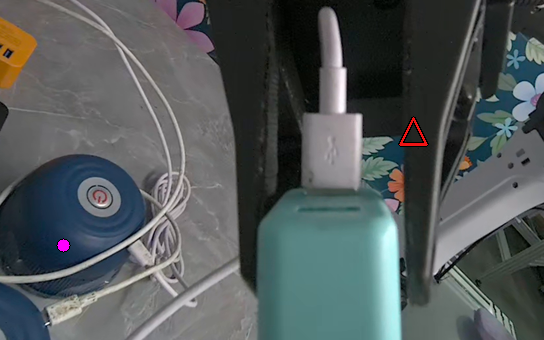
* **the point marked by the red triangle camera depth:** 0.102m.
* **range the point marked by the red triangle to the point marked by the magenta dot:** 0.269m.
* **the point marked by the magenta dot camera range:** 0.310m.
